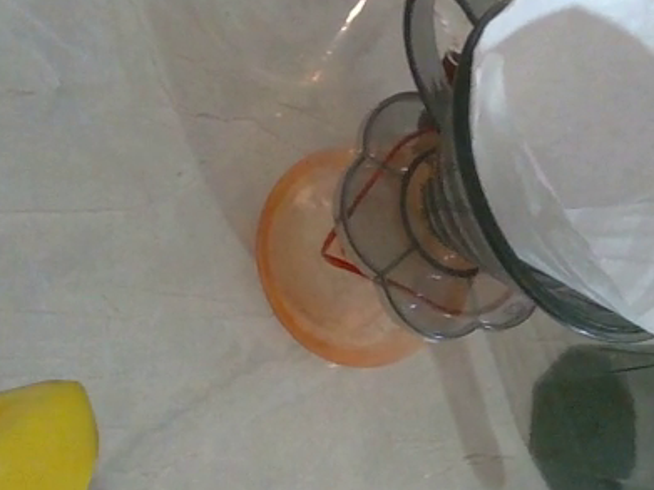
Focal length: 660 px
Q1. Moving the filter at (602, 149) only sideways to close the gap with the dripper at (444, 266), does it go right or left?
A1. left

Q2. Which way does the filter at (602, 149) slide in the picture if it's pulled toward the dripper at (444, 266), left or right?
A2. left

Q3. After rotating the image 180 degrees, would the dripper at (444, 266) be shown lower than the filter at (602, 149)?
A3. no

